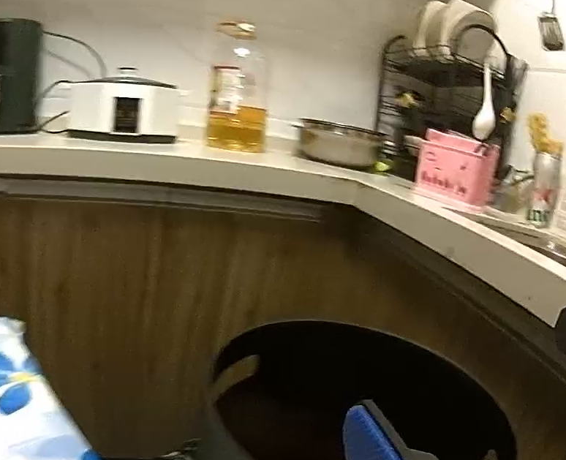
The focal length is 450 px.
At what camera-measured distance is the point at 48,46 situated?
3.498 feet

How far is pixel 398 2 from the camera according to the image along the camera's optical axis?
1.362m

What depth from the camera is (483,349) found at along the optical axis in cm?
49.6

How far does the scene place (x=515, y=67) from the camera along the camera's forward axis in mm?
1085

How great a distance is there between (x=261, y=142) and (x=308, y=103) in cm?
32.3

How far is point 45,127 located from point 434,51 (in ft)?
3.520

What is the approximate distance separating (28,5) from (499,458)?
1406 millimetres

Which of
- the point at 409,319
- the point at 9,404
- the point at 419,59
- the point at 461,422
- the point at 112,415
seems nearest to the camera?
the point at 9,404

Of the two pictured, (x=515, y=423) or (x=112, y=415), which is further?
(x=112, y=415)

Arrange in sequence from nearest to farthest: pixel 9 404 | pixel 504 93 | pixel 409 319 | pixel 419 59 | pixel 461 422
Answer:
pixel 9 404
pixel 461 422
pixel 409 319
pixel 504 93
pixel 419 59

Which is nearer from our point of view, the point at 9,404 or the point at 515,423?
the point at 9,404

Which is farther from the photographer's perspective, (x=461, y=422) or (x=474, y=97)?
(x=474, y=97)

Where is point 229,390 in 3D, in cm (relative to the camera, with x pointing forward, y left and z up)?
(32.7, 3.8, -12.4)

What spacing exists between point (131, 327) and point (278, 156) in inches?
20.79

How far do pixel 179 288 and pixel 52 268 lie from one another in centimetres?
23.8

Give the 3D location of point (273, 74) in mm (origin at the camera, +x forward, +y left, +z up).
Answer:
(1305, 9, 470)

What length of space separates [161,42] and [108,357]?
2.901 ft

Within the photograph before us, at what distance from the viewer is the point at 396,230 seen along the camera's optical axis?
0.701 metres

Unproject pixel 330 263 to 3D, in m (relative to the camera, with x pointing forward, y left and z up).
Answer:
(0.880, -0.094, -0.064)

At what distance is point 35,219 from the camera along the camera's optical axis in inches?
27.10

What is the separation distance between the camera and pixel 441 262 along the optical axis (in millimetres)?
606

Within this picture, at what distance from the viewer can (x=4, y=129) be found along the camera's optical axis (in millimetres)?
867

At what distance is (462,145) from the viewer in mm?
798
